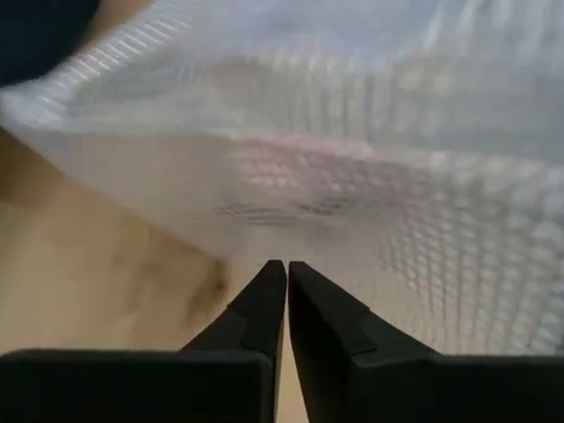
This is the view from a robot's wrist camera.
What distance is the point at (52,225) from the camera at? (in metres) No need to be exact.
0.16 metres
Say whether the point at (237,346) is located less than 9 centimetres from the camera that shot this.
yes
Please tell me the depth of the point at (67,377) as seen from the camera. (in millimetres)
33 millimetres
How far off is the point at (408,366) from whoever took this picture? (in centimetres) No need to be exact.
4 centimetres
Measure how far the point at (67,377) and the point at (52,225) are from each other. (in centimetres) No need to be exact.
16 centimetres
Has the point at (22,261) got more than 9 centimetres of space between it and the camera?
yes
